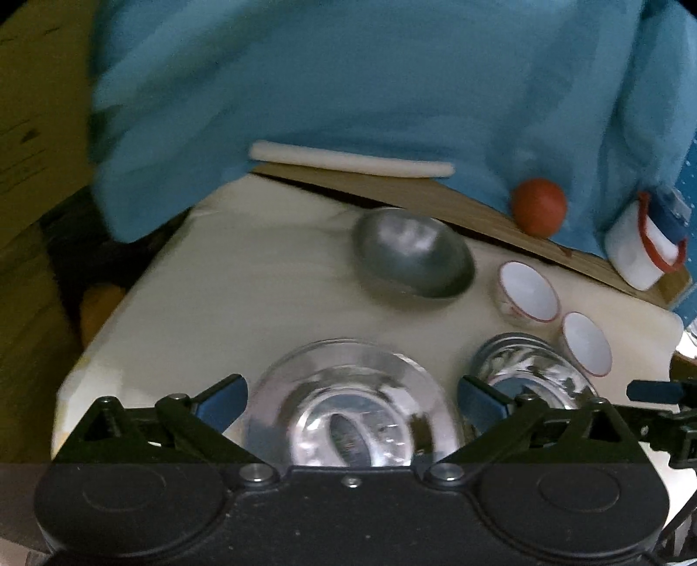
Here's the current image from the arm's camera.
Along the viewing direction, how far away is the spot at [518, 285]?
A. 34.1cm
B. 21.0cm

A. 34.1cm

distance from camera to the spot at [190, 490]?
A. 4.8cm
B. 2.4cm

A. 4.8cm

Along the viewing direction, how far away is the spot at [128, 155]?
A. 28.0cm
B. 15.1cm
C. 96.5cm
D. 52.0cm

B. 15.1cm

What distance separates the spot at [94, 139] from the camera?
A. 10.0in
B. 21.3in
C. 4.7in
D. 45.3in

C. 4.7in

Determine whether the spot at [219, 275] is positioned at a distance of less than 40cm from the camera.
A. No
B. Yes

B. Yes

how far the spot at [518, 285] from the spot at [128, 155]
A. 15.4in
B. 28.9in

A. 15.4in

